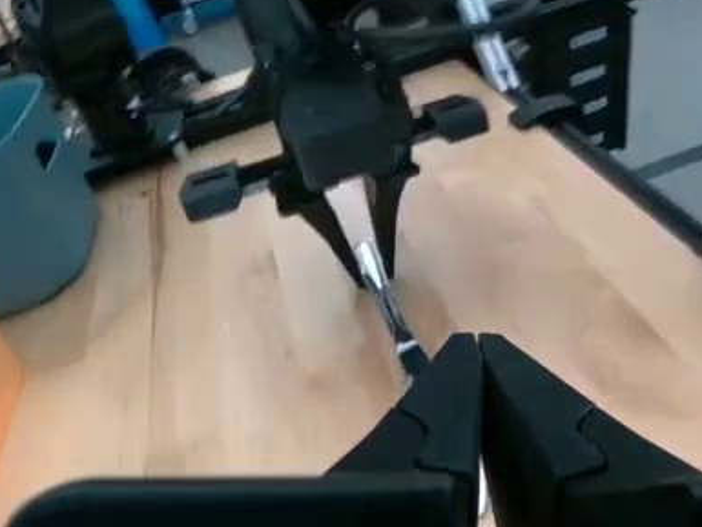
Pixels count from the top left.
[request] how far away is the surface at (55, 88) from the camera in this shot
Measure in centimetres. Format: JSON
[reply] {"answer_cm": 56.4}
[request] In this picture, how far from the camera is the knife at (389, 301)? Measure in centimetres. Format: JSON
[reply] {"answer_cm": 36.4}
[request] The surface at (671, 50) closer than 500cm to the lens? Format: JSON
[reply] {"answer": true}
[request] If I'm looking through this camera, how far away is the surface at (516, 420)? Measure in centimetres. Format: JSON
[reply] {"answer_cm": 7.1}
